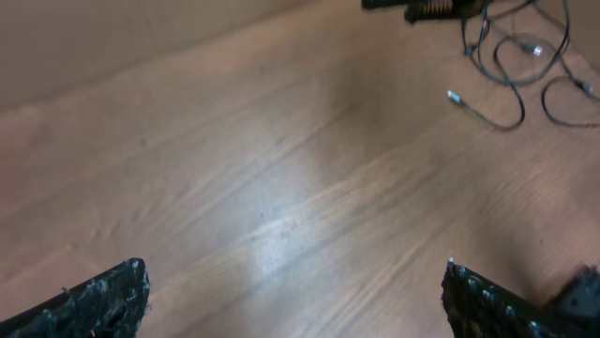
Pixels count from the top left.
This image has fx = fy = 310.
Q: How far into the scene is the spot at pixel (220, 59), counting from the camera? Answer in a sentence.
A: The camera is 59.0 cm from the spot at pixel (220, 59).
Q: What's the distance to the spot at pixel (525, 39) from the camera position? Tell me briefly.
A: Roughly 73.8 cm.
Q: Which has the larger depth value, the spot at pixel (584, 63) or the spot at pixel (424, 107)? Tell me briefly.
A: Farther: the spot at pixel (584, 63)
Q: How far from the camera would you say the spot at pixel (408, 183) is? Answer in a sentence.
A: The camera is 56.3 cm from the spot at pixel (408, 183).
